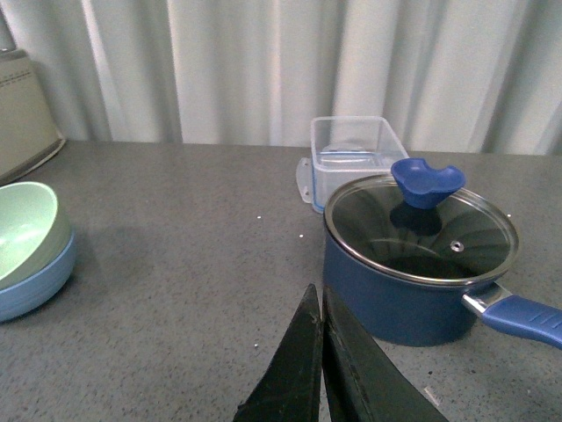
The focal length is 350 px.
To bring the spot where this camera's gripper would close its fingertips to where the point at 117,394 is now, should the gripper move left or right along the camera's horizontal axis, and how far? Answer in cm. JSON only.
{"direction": "left", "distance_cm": 13.5}

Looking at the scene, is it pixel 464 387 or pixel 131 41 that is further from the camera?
pixel 131 41

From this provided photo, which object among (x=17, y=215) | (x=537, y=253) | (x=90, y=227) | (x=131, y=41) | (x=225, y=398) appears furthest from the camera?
(x=131, y=41)

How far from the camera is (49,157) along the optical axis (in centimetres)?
64.0

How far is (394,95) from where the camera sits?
2.099 feet

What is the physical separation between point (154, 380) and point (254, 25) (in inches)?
21.66

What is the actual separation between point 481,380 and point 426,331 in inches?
2.23

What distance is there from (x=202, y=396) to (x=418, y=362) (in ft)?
0.584

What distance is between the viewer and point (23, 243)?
1.218 feet

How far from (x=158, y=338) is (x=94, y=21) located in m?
0.535

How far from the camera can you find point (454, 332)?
29.3cm

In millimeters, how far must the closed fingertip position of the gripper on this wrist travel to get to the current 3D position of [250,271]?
290

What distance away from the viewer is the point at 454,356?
29.6 cm

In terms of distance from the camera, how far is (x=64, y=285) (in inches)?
14.44

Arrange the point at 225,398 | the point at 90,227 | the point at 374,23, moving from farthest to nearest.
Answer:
the point at 374,23 → the point at 90,227 → the point at 225,398

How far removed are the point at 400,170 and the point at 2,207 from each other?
15.65 inches

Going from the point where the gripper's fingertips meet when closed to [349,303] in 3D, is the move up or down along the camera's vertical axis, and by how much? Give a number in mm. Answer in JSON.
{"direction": "down", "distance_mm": 55}

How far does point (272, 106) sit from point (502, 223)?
18.34 inches

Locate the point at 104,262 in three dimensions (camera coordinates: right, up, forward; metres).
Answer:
(-0.202, -0.054, 0.398)

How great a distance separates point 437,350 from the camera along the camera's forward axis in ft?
0.987

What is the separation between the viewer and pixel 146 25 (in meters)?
0.595

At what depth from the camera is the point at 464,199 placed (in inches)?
12.95

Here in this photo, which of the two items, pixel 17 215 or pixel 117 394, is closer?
pixel 117 394

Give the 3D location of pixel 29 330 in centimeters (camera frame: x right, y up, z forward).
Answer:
(-23.2, -10.5, 31.8)

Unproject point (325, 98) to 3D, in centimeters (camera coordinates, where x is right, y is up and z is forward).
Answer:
(8.2, 21.9, 65.1)

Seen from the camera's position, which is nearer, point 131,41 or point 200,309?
point 200,309

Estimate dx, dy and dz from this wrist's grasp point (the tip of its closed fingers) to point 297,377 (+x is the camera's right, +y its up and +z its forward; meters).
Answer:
(-0.005, -0.008, -0.035)
